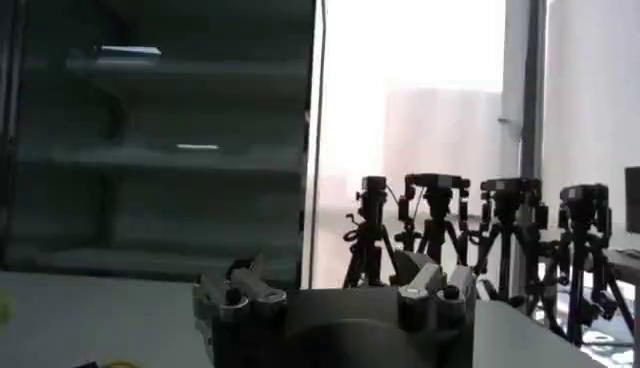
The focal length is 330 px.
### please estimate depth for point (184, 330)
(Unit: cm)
That's 45.3 cm.

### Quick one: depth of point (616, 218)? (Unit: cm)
The depth is 163.6 cm.

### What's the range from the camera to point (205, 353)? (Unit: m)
The camera is 0.391 m from point (205, 353).

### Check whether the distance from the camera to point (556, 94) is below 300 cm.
Yep

